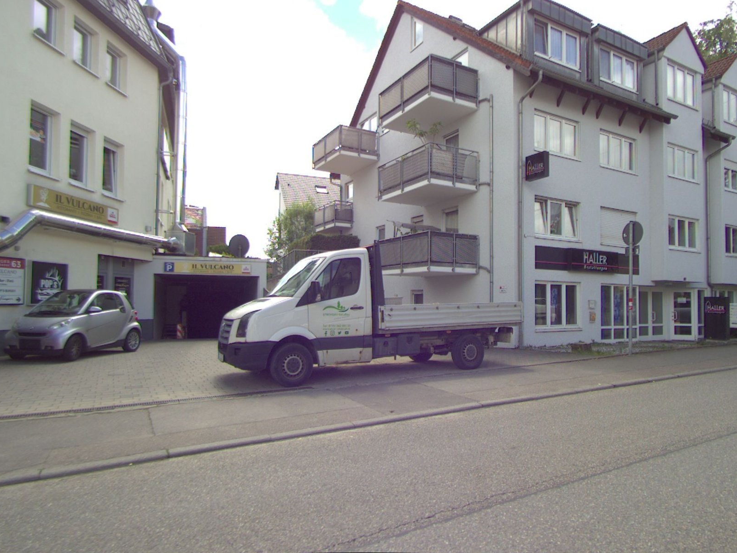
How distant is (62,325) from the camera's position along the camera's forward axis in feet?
31.4

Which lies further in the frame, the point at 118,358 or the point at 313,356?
the point at 118,358

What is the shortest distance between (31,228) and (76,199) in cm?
151

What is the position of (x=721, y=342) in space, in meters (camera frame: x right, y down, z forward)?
(10.29, 1.85, 13.24)

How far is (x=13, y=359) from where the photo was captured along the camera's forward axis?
9.22m

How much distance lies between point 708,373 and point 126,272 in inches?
642

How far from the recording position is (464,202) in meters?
15.5

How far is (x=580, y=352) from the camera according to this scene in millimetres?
10783

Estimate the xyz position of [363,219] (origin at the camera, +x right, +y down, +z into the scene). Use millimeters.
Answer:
(-239, -2646, 21754)

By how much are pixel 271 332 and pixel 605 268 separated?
13.1m

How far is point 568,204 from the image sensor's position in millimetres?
15399

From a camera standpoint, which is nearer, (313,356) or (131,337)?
(313,356)

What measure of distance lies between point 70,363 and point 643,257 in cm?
1821

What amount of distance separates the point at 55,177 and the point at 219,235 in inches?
2383

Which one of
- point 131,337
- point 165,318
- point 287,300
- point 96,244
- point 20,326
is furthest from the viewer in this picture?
point 165,318

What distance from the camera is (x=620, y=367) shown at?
29.5ft

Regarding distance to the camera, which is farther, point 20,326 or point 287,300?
point 20,326

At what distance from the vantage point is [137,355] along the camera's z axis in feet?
32.6

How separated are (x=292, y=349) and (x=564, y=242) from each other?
10.8m

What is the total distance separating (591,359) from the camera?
9.91 m

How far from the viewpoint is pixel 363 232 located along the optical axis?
21.7 meters

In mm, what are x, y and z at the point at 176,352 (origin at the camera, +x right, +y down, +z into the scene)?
(-4451, 1690, 10473)

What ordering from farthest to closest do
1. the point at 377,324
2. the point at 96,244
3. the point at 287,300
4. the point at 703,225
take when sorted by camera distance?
1. the point at 703,225
2. the point at 96,244
3. the point at 377,324
4. the point at 287,300
